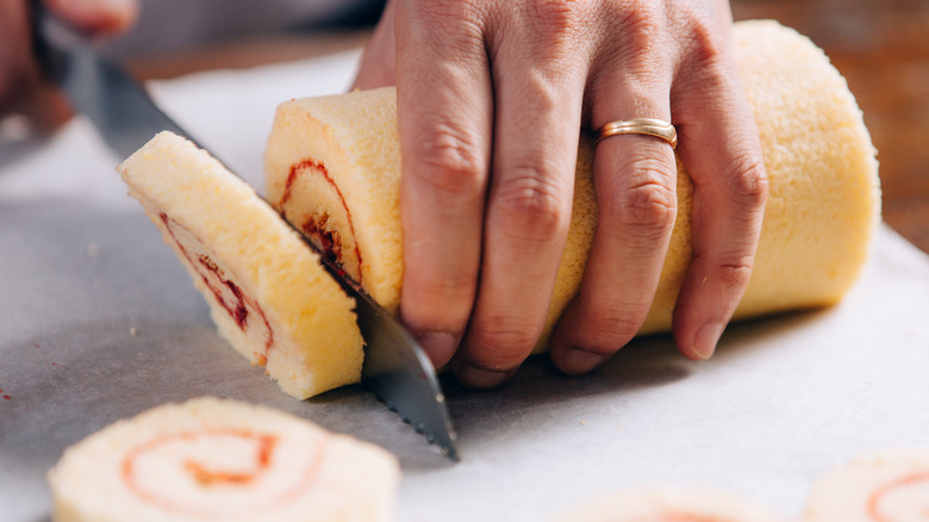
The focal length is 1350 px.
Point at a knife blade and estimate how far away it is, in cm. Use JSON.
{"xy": [143, 123], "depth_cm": 40.6}
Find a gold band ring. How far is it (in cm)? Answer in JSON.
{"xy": [640, 129], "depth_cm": 33.1}
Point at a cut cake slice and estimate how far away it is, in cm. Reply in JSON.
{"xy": [249, 268], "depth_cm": 31.8}
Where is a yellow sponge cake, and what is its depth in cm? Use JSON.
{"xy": [795, 141], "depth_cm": 36.1}
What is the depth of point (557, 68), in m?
0.325
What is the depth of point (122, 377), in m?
0.351
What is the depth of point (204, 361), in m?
0.358
